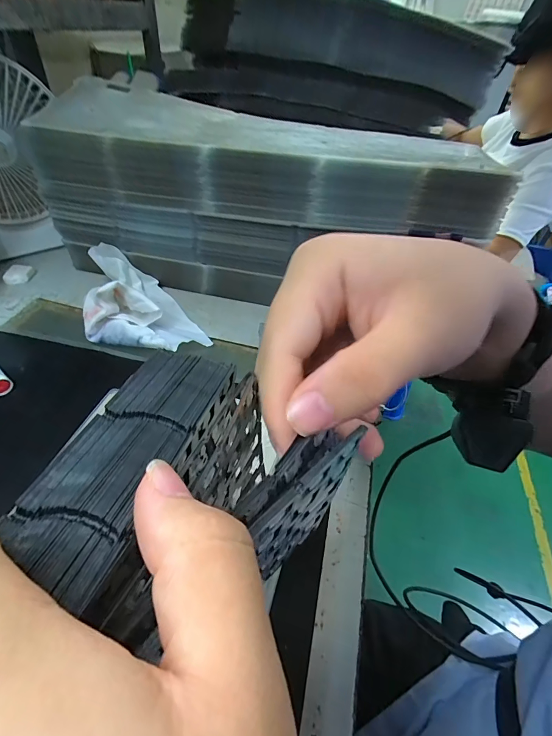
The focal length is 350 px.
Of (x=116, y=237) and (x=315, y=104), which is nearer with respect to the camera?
(x=116, y=237)

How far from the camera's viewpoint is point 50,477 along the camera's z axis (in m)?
0.10

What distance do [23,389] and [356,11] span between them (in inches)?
22.41

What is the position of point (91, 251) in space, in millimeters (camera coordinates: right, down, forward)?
(-206, -129, 384)

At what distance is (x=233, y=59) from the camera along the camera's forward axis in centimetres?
49.9

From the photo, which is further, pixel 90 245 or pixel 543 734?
pixel 90 245

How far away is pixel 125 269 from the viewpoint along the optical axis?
40.0 centimetres

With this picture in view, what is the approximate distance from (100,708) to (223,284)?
373 mm

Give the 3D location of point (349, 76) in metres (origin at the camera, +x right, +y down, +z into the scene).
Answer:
(0.099, -0.393, 0.465)

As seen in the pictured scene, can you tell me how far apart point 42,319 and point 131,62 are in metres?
0.58

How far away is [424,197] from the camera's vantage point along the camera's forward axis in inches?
11.56

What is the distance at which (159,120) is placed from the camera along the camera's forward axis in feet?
1.09

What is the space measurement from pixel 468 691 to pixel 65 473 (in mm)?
386

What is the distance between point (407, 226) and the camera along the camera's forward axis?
0.32 metres

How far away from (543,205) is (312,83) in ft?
2.11

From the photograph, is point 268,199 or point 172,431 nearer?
point 172,431

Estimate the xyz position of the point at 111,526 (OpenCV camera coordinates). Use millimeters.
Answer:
(-44, 42, 92)

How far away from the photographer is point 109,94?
0.36m

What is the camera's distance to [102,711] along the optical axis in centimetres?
4.9

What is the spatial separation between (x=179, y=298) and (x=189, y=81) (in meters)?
0.43

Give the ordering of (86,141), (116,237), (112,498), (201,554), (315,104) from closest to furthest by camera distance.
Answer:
(201,554)
(112,498)
(86,141)
(116,237)
(315,104)

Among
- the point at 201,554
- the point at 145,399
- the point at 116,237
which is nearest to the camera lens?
the point at 201,554

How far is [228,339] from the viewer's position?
0.37m
